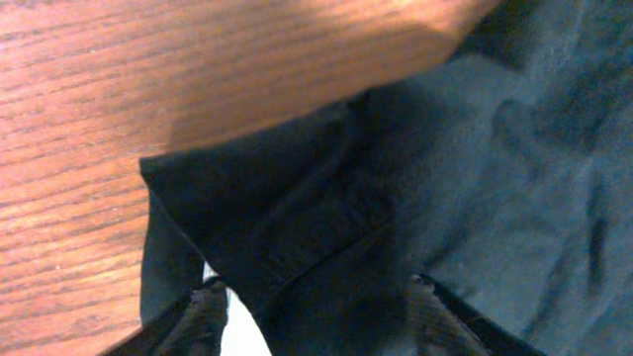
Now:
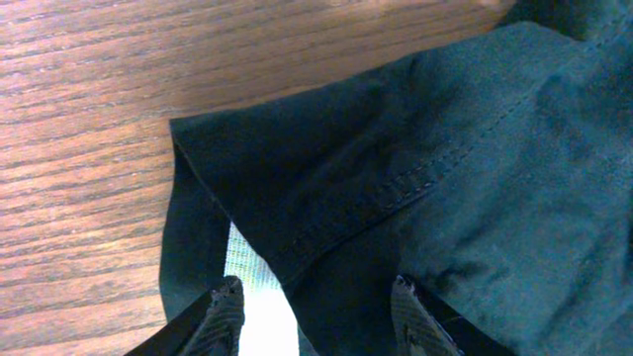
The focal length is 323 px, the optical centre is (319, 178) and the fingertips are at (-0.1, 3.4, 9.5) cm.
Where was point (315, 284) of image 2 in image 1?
[284, 311]
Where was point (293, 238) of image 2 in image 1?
[261, 269]
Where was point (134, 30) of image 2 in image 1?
[110, 73]
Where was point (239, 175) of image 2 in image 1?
[207, 211]
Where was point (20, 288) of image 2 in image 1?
[5, 325]
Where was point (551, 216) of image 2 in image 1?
[514, 233]
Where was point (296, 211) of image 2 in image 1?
[262, 242]
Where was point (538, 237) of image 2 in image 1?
[503, 255]
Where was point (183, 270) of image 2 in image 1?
[162, 300]
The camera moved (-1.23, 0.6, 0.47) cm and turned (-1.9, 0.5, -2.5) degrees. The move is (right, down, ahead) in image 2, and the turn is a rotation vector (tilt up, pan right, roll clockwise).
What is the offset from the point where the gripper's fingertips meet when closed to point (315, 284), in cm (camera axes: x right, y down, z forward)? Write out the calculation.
Match in image 1: (284, 311)
Lens distortion: small
With the camera's turn undone = (284, 311) rotated by (1.9, -0.5, 2.5) degrees = (276, 297)
Disparity in x = 276 - 315 = -39 px
Pixels from centre = 276 - 319 = -43 px
Depth = (focal length * move right - pixels from centre * move ahead) / disparity = (323 * (-1.23) - (-43) * 0.47) / (-39) = (-397.29 - (-20.21)) / (-39) = -377.08 / (-39) = 9.7 cm
Right of the camera = (x - centre x) * depth / focal length = (315 - 319) * 9.7 / 323 = -0.1 cm
Down from the camera = (y - centre y) * depth / focal length = (284 - 178) * 9.7 / 323 = 3.2 cm
Offset = (right, down, depth) - fingertips = (-0.1, 3.2, 9.7) - (-0.1, 3.4, 9.5) = (0.0, -0.2, 0.2) cm
Would the fingertips close on that exact spot? yes
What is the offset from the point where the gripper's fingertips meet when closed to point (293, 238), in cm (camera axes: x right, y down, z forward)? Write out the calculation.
Match in image 1: (261, 269)
Lens distortion: small
With the camera's turn undone = (261, 269) rotated by (1.9, -0.5, 2.5) degrees = (255, 255)
Disparity in x = 255 - 293 = -38 px
Pixels from centre = 255 - 319 = -64 px
Depth = (focal length * move right - pixels from centre * move ahead) / disparity = (323 * (-1.23) - (-64) * 0.47) / (-38) = (-397.29 - (-30.08)) / (-38) = -367.21 / (-38) = 9.7 cm
Right of the camera = (x - centre x) * depth / focal length = (293 - 319) * 9.7 / 323 = -0.8 cm
Down from the camera = (y - centre y) * depth / focal length = (238 - 178) * 9.7 / 323 = 1.8 cm
Offset = (right, down, depth) - fingertips = (-0.8, 1.8, 9.7) - (-0.1, 3.4, 9.5) = (-0.7, -1.6, 0.2) cm
Would the fingertips close on that exact spot? maybe
